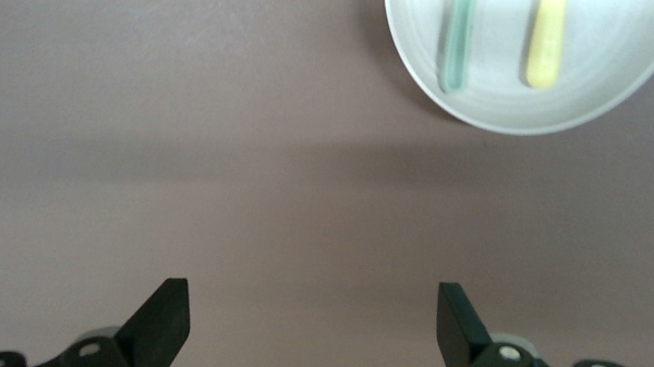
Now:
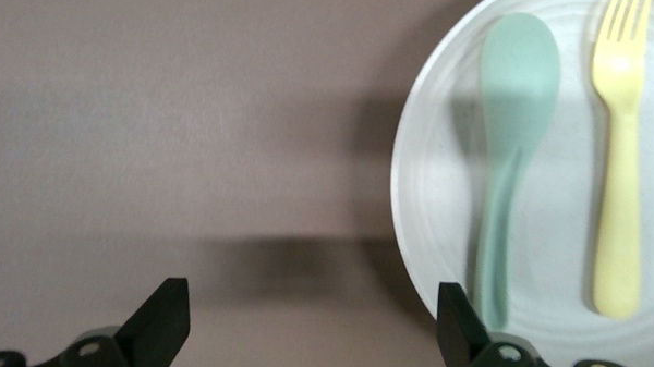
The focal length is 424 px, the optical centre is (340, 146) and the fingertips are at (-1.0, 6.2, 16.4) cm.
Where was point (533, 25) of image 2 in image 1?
out of view
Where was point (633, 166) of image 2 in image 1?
out of view
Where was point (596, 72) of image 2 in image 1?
out of view
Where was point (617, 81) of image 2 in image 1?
out of view
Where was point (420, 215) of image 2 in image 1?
[406, 10]
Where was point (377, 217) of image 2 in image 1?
[376, 17]
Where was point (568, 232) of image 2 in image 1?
[512, 26]
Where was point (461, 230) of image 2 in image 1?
[435, 22]
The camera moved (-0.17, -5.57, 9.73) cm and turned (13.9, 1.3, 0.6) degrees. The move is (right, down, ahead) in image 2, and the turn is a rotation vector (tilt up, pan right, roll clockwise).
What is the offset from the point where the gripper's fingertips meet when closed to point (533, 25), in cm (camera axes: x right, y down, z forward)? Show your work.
Match in image 1: out of view, so can't triangulate
Depth ≈ 18.9 cm
Right of the camera = (x - centre x) * depth / focal length = (533 - 340) * 18.9 / 424 = 8.6 cm
Down from the camera = (y - centre y) * depth / focal length = (25 - 146) * 18.9 / 424 = -5.4 cm
Offset = (right, down, depth) - fingertips = (8.6, -5.4, 18.9) - (-1.0, 6.2, 16.4) = (9.6, -11.6, 2.5) cm
Between the fingers? no
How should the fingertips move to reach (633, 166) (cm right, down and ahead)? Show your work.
Match in image 1: out of view, so can't triangulate
Depth ≈ 20.6 cm
Right of the camera ≈ 14.4 cm
Down from the camera ≈ 1.0 cm
Offset = (right, down, depth) - fingertips = (14.4, 1.0, 20.6) - (-1.0, 6.2, 16.4) = (15.4, -5.2, 4.2) cm
Between the fingers? no
